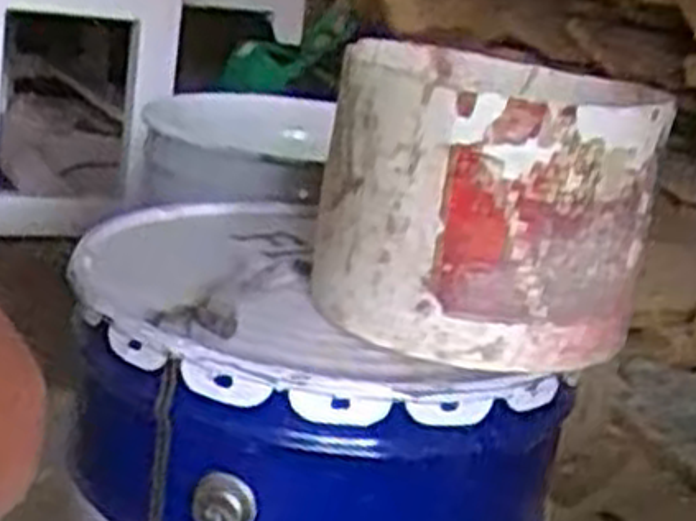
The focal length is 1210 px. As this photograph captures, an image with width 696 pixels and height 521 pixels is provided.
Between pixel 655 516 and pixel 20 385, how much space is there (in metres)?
1.093

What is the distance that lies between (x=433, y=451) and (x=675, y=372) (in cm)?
109.4

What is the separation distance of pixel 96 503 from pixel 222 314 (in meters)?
0.129

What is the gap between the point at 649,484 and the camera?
1.303 meters

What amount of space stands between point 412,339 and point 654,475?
31.40 inches

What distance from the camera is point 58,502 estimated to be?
0.661 m

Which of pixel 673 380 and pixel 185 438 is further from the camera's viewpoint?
pixel 673 380

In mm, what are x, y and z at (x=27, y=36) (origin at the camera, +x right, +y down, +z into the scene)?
(-729, -509, 2735)

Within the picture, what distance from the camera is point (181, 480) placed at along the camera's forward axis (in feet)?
1.957

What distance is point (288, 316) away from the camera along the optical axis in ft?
2.115

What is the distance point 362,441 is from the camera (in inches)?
22.50

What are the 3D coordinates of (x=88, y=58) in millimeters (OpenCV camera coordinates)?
(-539, -420, 2499)

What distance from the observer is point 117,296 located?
23.81 inches

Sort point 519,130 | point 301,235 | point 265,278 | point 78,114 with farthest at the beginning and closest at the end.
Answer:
point 78,114, point 301,235, point 265,278, point 519,130

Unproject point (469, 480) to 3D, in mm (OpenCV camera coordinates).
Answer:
(60, 109, 597)

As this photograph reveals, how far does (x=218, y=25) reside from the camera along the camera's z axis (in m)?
2.050

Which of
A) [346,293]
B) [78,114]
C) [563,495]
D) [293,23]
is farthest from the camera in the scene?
[78,114]

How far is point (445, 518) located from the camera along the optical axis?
0.599 meters

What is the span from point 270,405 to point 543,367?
140mm

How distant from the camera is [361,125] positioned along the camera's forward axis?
582mm

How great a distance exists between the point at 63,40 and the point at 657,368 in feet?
4.998

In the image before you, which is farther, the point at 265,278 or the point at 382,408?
the point at 265,278
